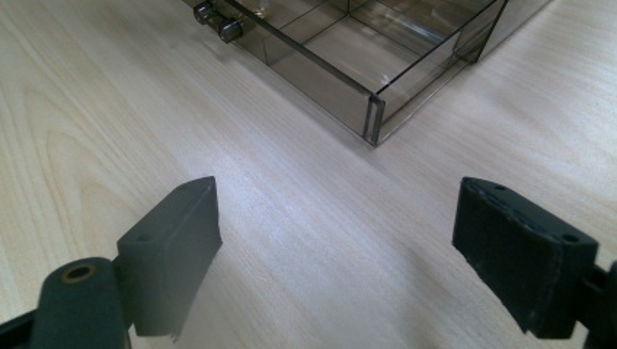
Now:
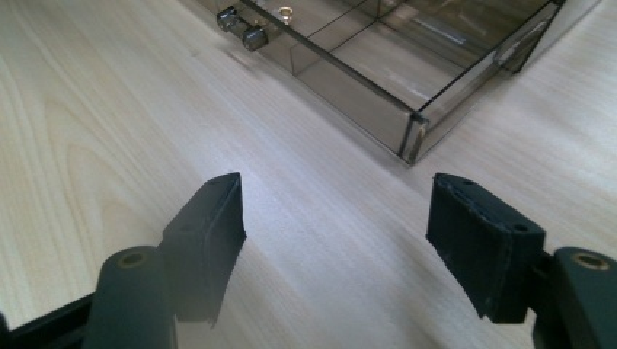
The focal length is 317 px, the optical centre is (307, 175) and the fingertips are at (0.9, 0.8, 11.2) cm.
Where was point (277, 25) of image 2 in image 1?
[251, 18]
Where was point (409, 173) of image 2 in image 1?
[372, 154]
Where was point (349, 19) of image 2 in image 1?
[320, 13]
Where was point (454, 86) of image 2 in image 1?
[412, 72]
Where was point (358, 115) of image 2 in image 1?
[326, 101]
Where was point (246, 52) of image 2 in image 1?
[221, 44]
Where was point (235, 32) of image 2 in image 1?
[211, 25]
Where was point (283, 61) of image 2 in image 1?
[256, 52]
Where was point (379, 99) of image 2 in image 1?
[343, 85]
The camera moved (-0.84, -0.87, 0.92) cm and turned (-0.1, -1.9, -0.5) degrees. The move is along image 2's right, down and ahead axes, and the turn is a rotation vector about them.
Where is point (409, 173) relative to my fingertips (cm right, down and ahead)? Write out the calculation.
Match in image 1: (372, 154)
Lens distortion: small
Corrected for the turn = (372, 154) rotated by (0.1, 1.9, 0.5) degrees = (383, 154)
Disparity in x = 383 - 409 = -26 px
Pixels from centre = 383 - 307 = 76 px
Depth = (focal length * move right - pixels from centre * move ahead) / disparity = (317 * (-0.84) - 76 * 0.92) / (-26) = (-266.28 - 69.92) / (-26) = -336.2 / (-26) = 12.9 cm
Right of the camera = (x - centre x) * depth / focal length = (409 - 307) * 12.9 / 317 = 4.2 cm
Down from the camera = (y - centre y) * depth / focal length = (173 - 175) * 12.9 / 317 = -0.1 cm
Offset = (right, down, depth) - fingertips = (4.2, -0.1, 12.9) - (0.9, 0.8, 11.2) = (3.3, -0.9, 1.7) cm
Between the fingers? no
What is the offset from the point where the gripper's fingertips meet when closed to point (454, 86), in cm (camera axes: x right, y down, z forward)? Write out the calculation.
Match in image 1: (412, 72)
Lens distortion: small
Corrected for the turn = (412, 72) rotated by (0.1, 1.9, 0.5) degrees = (425, 71)
Disparity in x = 425 - 454 = -29 px
Pixels from centre = 425 - 307 = 118 px
Depth = (focal length * move right - pixels from centre * move ahead) / disparity = (317 * (-0.84) - 118 * 0.92) / (-29) = (-266.28 - 108.56) / (-29) = -374.84 / (-29) = 12.9 cm
Right of the camera = (x - centre x) * depth / focal length = (454 - 307) * 12.9 / 317 = 6.0 cm
Down from the camera = (y - centre y) * depth / focal length = (86 - 175) * 12.9 / 317 = -3.6 cm
Offset = (right, down, depth) - fingertips = (6.0, -3.6, 12.9) - (0.9, 0.8, 11.2) = (5.1, -4.4, 1.7) cm
Between the fingers? no
